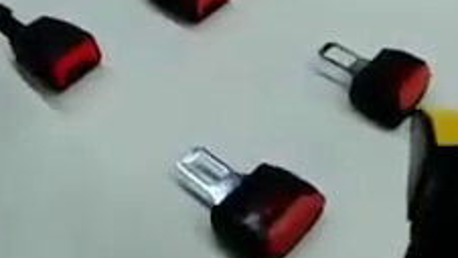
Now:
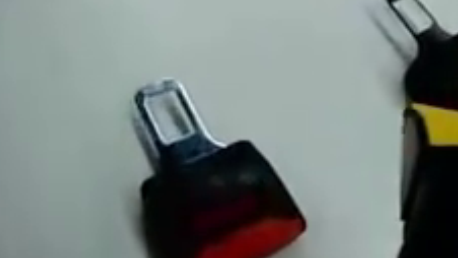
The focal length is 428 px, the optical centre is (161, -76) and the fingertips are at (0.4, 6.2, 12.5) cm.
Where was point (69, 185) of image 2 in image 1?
[150, 237]
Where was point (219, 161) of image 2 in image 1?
[255, 181]
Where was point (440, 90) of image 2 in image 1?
[376, 96]
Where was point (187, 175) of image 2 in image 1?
[237, 192]
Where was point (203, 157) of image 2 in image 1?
[241, 183]
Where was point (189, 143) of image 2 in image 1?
[226, 179]
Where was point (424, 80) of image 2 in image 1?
[362, 94]
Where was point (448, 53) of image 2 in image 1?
[374, 73]
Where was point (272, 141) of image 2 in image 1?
[278, 162]
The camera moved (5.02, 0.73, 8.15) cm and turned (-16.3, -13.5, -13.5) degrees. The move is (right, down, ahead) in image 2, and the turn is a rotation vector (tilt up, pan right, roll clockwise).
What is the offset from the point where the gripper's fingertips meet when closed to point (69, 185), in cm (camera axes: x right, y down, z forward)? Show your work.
In image 1: (150, 237)
Lens distortion: large, but it has little effect on this depth
Corrected for the turn = (150, 237) rotated by (16.3, 13.5, 13.5) degrees = (196, 82)
Shift in x = 196 - 69 = 127 px
Pixels from centre = 196 - 161 = 35 px
Depth = (focal length * move right - pixels from centre * move ahead) / shift = (428 * 5.02 - 35 * 8.15) / 127 = (2148.56 - 285.25) / 127 = 1863.31 / 127 = 14.7 cm
Right of the camera: about -3.7 cm
Down from the camera: about 10.6 cm
Offset = (right, down, depth) - fingertips = (-3.7, 10.6, 14.7) - (0.4, 6.2, 12.5) = (-4.1, 4.4, 2.2) cm
Between the fingers? no
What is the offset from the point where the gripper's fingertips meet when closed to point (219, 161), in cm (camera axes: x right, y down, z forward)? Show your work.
In image 1: (255, 181)
Lens distortion: too large to triangulate
Depth: about 13.5 cm
Right of the camera: about 2.1 cm
Down from the camera: about 8.4 cm
Offset = (right, down, depth) - fingertips = (2.1, 8.4, 13.5) - (0.4, 6.2, 12.5) = (1.7, 2.2, 1.0) cm
Between the fingers? no
